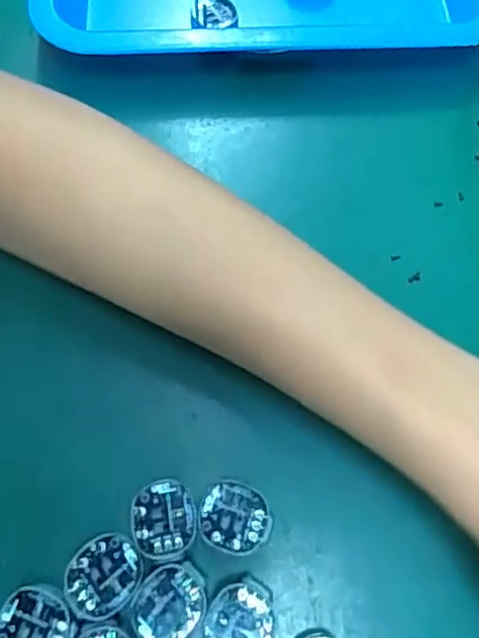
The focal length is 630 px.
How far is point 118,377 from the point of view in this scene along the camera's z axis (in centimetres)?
28.8

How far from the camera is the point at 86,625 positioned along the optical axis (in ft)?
0.831

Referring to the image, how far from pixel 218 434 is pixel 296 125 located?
0.165 m

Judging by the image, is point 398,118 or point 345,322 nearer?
point 345,322

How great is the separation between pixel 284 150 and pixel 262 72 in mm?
55

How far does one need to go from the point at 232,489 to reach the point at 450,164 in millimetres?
191

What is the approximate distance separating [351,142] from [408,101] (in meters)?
0.043

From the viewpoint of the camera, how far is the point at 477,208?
31.0cm

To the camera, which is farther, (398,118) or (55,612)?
(398,118)

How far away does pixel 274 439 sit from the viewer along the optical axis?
279 millimetres

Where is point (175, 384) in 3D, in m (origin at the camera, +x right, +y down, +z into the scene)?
(-0.028, 0.026, 0.288)

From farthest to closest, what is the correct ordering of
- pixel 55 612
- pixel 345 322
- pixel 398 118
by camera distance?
pixel 398 118
pixel 55 612
pixel 345 322

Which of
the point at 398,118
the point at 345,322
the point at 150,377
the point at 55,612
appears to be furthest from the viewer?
the point at 398,118

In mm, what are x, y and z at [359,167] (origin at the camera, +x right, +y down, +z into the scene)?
(63, -81, 321)

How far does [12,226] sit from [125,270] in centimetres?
4.6

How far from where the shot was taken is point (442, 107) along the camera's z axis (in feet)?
1.077

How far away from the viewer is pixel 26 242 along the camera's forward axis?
237mm

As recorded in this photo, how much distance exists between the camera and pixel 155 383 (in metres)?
0.288

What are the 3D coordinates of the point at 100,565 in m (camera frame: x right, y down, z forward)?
(-0.052, 0.089, 0.259)

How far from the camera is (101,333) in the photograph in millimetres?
291

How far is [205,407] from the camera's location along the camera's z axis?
286 mm

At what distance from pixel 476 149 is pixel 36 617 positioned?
0.286 meters
